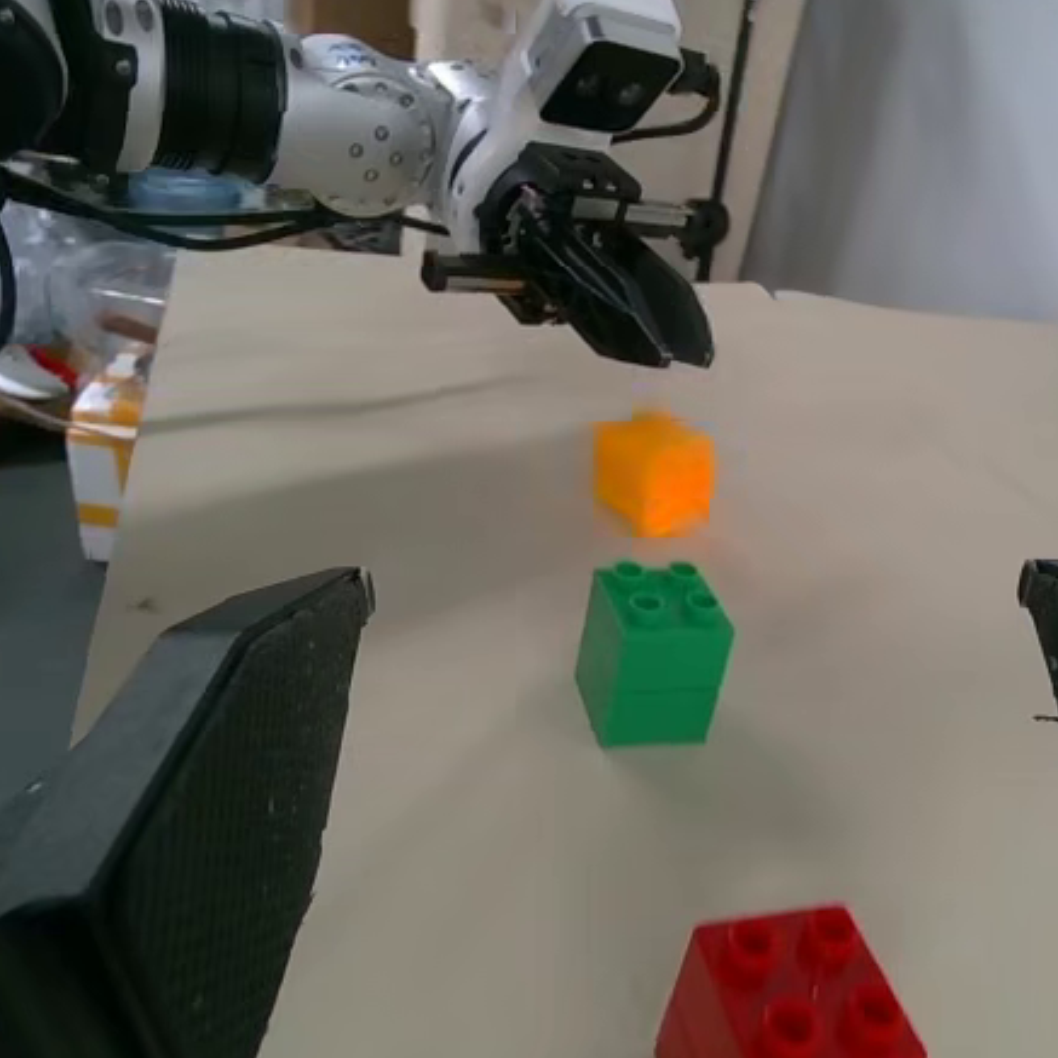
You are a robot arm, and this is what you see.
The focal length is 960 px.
<question>which way should the red cube seen at (785,1022) move sideways to be horizontally centered in the image? one word please.</question>
<answer>Left.</answer>
<question>depth relative to the camera, the orange cube seen at (652,458) vs the red cube seen at (785,1022): farther or closer?</question>
<answer>Farther.</answer>
<question>Is the orange cube seen at (652,458) under 7 cm across? Write 1 for yes and 0 for no.</question>
<answer>1</answer>
<question>With the red cube seen at (785,1022) as the fixed target, is the orange cube seen at (652,458) moved down or up in the image?</question>
<answer>Down.</answer>
